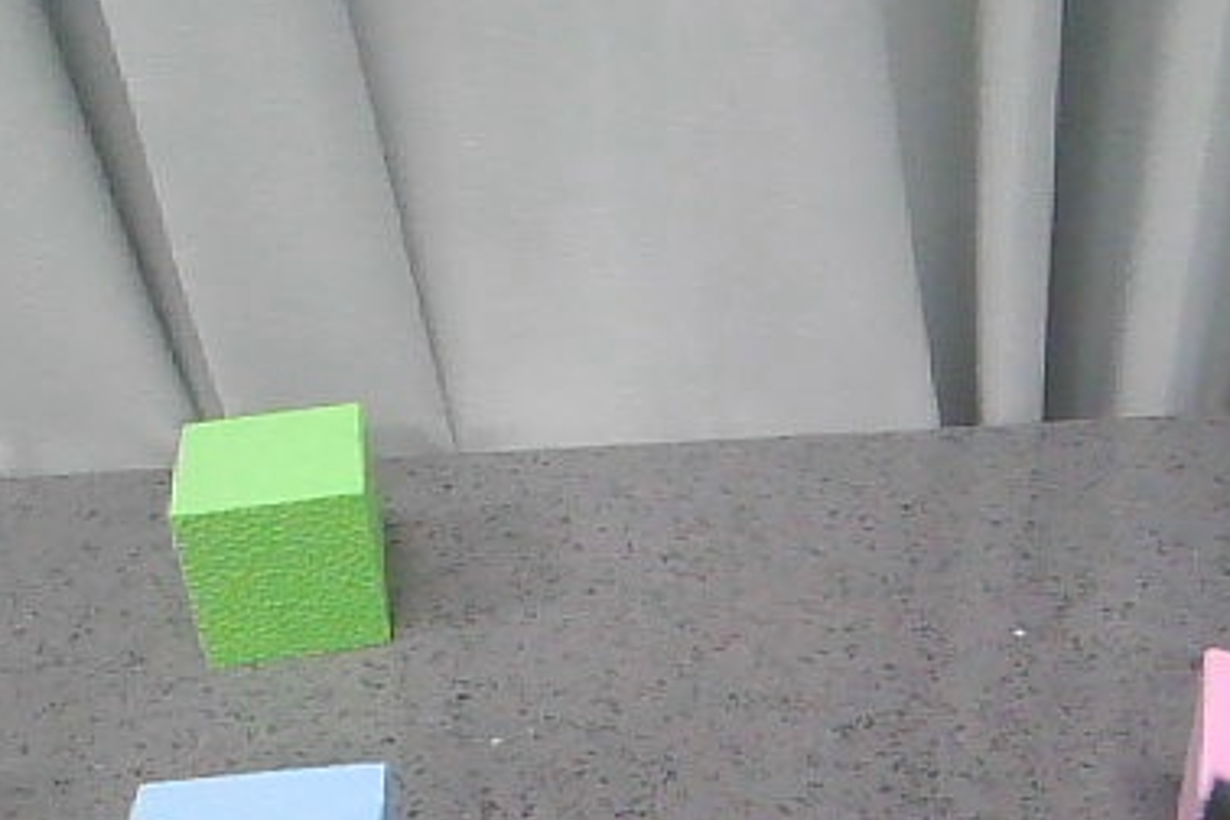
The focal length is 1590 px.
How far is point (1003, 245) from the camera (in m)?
0.61
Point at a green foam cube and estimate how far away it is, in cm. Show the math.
Location: (271, 509)
Edges: (261, 416), (295, 651)
Apparent size = sqrt((295 - 261)^2 + (651 - 416)^2) = 237 px
Physical size: about 8.1 cm
Depth = focal length * physical size / apparent size = 1590 * 8.1 / 237 = 54.3 cm
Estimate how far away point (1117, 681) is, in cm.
50.1
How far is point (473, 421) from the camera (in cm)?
64.8
